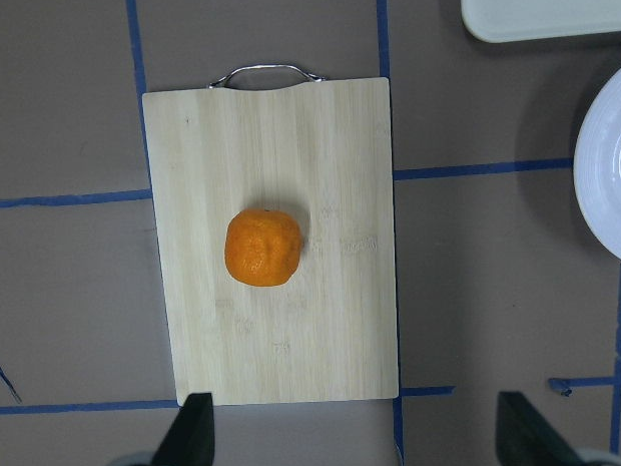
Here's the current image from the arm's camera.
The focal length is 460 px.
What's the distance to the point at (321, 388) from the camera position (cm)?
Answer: 50.1 centimetres
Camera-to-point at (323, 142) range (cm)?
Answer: 45.7 centimetres
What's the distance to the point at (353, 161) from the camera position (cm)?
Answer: 45.9 centimetres
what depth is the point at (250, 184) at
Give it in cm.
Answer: 46.7 centimetres
